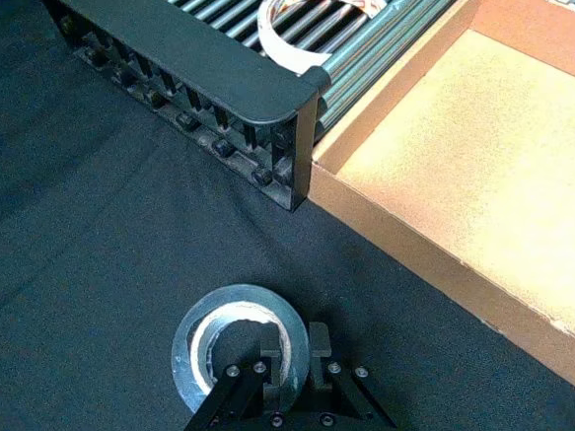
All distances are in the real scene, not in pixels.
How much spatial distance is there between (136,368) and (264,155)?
0.124 meters

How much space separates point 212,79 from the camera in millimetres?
149

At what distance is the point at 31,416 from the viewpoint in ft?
0.564

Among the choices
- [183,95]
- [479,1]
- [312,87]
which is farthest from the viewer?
[479,1]

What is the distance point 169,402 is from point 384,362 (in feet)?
0.331

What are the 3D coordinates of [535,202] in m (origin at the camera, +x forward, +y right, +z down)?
(0.222, 0.141, -0.007)

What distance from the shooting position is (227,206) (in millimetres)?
222

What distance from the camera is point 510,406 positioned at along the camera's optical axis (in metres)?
0.173

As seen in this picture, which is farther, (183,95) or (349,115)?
(183,95)

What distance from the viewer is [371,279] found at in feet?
0.661

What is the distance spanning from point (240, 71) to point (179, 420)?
15.2 cm

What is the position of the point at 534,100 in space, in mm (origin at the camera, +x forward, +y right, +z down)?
(258, 163, -77)

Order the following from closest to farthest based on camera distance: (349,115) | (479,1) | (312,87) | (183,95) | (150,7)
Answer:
(312,87), (150,7), (349,115), (183,95), (479,1)

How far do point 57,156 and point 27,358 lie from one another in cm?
12.2

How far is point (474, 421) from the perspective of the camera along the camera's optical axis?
6.72 inches

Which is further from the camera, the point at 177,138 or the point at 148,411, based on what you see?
the point at 177,138

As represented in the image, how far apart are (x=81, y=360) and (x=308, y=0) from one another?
0.282m

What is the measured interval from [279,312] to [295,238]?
4.5 cm

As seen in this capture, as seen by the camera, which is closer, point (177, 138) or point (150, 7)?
point (150, 7)

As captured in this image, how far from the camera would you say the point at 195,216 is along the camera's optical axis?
0.219 meters

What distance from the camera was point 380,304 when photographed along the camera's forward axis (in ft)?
0.641

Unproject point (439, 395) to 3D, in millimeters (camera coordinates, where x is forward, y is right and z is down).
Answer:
(176, 69, 82)

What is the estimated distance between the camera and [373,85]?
215 mm
